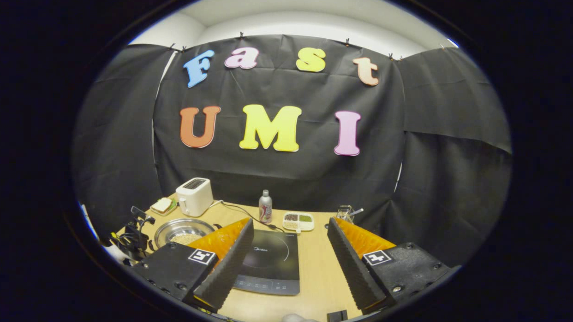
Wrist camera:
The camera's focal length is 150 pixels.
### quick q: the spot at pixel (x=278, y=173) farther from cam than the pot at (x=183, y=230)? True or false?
true

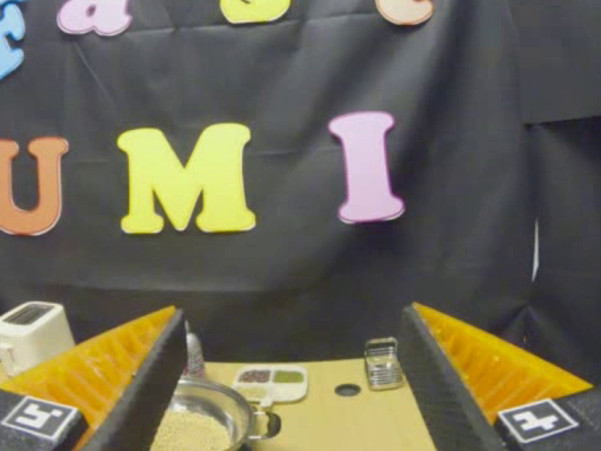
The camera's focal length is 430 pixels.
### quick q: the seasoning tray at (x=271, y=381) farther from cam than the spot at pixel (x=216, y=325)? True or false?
false

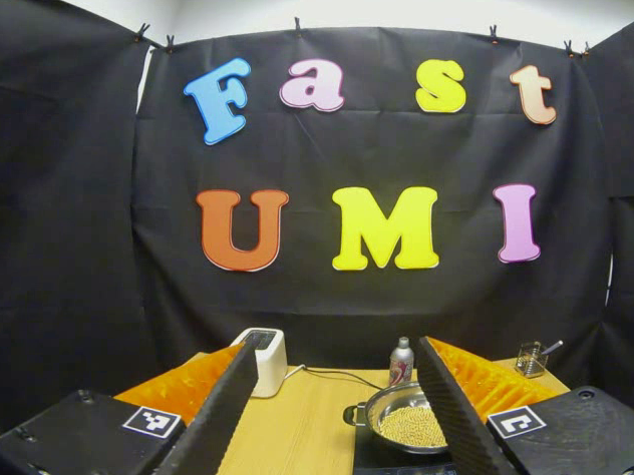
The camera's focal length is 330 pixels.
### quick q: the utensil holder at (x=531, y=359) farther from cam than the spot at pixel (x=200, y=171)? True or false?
false

